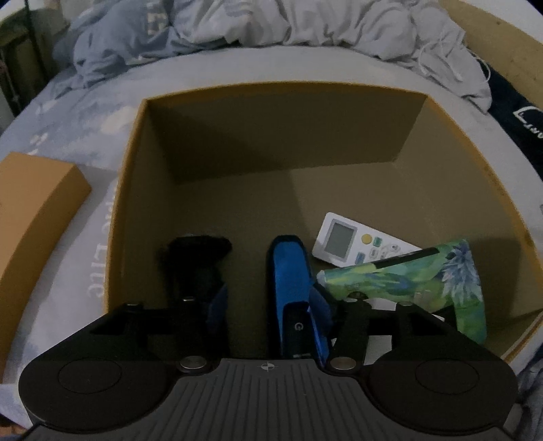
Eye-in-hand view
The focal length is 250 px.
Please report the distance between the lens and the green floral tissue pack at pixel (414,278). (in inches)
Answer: approximately 6.1 in
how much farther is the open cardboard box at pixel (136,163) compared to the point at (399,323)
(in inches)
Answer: approximately 2.8 in
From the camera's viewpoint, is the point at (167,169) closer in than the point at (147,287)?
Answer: no
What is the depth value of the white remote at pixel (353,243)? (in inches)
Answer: approximately 8.8 in
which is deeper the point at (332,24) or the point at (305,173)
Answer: the point at (332,24)
